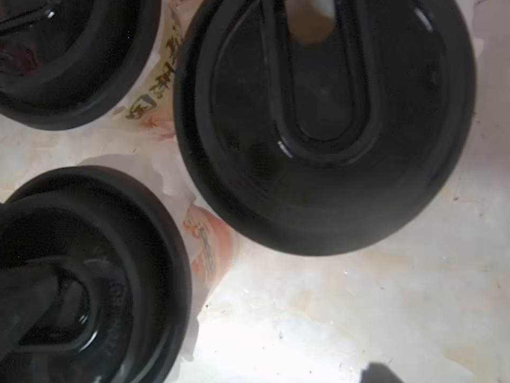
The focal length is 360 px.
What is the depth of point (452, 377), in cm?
25.9
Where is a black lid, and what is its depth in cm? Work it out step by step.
Position in the image: (323, 132)
Opposite edges: (177, 71), (472, 113)
Size in the image = sqrt((472 - 177)**2 + (113 - 71)**2) = 298 px
True size ~ 8.5 cm
Distance from the camera = focal length * true size / size in the image = 360 * 8.5 / 298 = 10.3 cm
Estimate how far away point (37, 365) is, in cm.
13.1
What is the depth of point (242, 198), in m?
0.106
